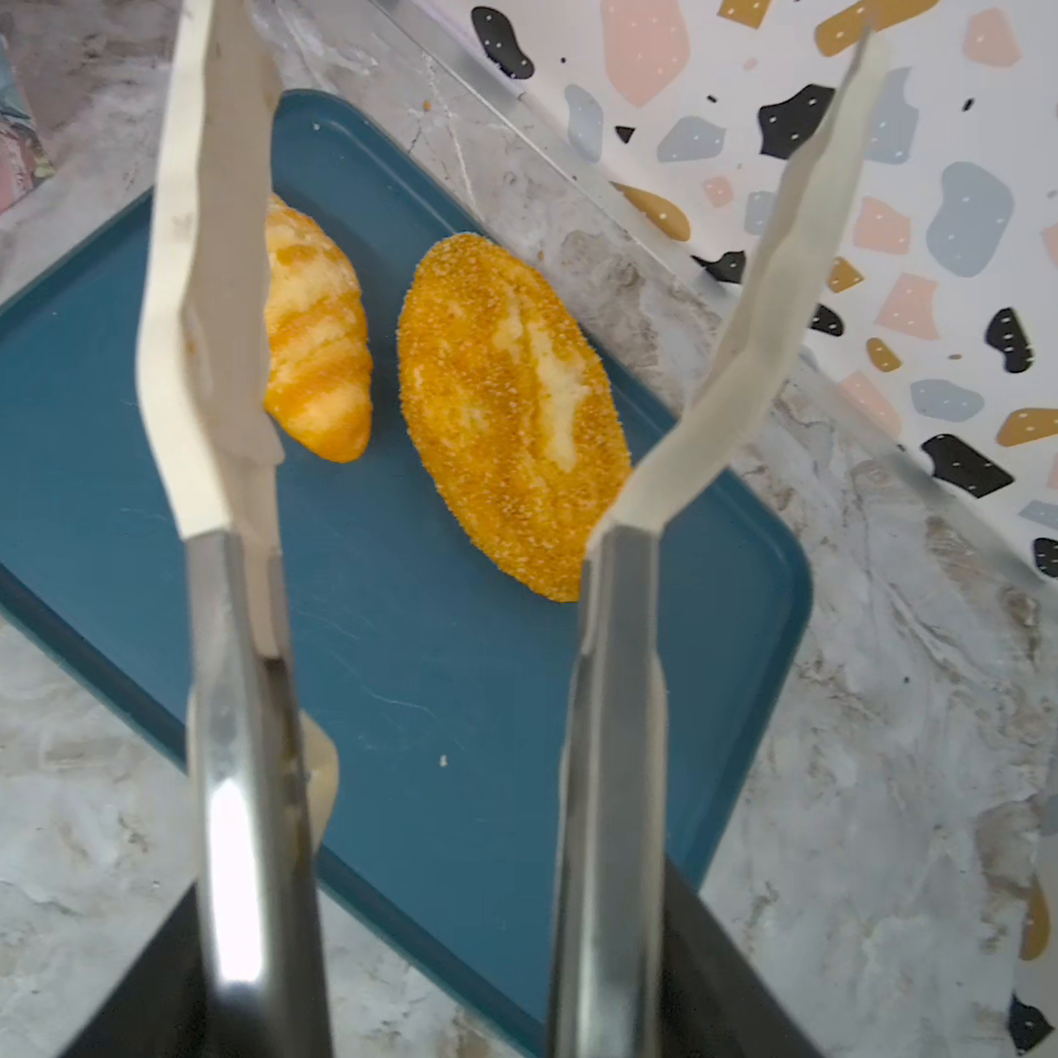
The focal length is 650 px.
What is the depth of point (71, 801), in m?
0.242
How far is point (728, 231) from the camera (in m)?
0.410
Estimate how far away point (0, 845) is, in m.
0.233
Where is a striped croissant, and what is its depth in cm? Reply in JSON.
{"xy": [314, 299], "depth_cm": 26.5}
